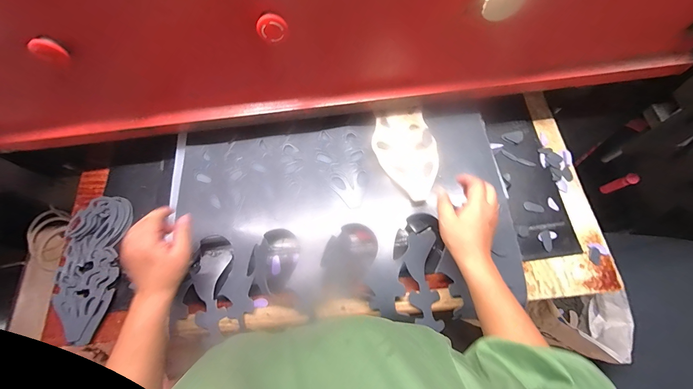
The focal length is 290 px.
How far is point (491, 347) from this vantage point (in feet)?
1.145

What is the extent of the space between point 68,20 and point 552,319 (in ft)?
3.962

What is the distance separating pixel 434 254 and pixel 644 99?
23.72 inches

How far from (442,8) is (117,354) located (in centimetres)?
64.5

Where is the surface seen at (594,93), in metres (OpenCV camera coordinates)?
(0.551, -0.224, 0.655)

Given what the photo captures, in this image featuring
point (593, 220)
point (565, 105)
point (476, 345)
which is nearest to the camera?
point (476, 345)

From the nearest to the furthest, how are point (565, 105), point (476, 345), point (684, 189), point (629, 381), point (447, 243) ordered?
point (476, 345), point (447, 243), point (565, 105), point (629, 381), point (684, 189)

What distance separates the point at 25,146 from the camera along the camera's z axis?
21.43 inches

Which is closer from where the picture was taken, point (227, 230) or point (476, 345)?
point (476, 345)

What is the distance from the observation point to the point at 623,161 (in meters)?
1.502

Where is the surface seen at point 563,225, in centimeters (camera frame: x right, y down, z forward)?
(39.4, 5.6, 53.5)

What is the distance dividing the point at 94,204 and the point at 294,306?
45.4 centimetres

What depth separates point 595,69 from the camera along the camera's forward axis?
20.44 inches

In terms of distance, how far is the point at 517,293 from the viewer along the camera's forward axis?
47.0 centimetres

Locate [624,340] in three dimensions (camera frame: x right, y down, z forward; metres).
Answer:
(0.823, 0.433, 0.872)

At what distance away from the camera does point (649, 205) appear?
1.442 metres

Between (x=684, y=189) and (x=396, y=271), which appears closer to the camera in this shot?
(x=396, y=271)

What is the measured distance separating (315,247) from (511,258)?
32.6 centimetres

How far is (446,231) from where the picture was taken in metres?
0.409

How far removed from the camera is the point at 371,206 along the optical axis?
518 mm

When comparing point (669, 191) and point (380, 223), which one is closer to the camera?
point (380, 223)

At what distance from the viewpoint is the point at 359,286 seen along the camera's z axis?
473 millimetres

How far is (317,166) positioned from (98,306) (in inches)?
17.85
